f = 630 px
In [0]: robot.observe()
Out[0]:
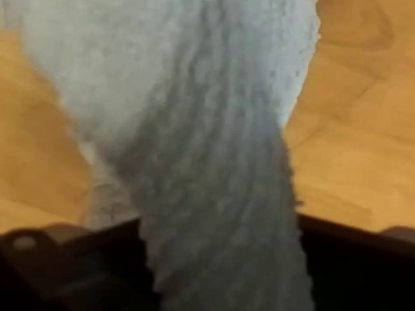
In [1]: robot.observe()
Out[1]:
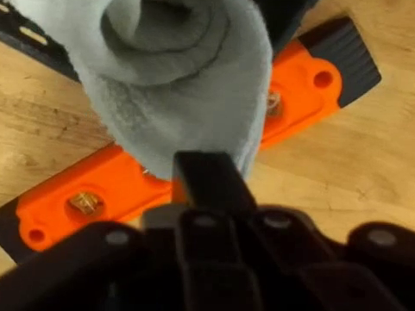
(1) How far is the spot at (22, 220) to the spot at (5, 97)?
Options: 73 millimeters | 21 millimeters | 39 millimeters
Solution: 73 millimeters
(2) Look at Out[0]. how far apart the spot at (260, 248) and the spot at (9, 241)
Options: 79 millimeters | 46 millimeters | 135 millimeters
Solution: 46 millimeters
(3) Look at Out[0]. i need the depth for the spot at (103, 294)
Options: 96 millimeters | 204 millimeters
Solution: 96 millimeters
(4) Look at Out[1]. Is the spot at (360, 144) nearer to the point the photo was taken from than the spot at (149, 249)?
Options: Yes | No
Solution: No
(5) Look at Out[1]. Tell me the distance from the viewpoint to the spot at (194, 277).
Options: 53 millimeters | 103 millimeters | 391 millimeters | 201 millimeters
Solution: 103 millimeters
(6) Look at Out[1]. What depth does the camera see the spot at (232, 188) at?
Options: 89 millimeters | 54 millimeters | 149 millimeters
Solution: 149 millimeters
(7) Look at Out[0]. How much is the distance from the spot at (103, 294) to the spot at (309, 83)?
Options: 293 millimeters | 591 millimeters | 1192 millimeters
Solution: 293 millimeters
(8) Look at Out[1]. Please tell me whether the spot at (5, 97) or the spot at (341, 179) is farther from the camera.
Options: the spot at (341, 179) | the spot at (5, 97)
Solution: the spot at (341, 179)
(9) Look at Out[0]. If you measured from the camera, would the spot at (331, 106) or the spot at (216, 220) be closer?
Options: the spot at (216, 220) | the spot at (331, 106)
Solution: the spot at (216, 220)
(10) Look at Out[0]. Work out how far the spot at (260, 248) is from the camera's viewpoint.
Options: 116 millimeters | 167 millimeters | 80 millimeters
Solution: 116 millimeters
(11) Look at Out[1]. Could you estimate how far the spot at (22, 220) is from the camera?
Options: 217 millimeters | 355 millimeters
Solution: 355 millimeters
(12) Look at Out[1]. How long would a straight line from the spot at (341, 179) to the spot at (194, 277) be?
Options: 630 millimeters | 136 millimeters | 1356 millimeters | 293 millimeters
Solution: 293 millimeters
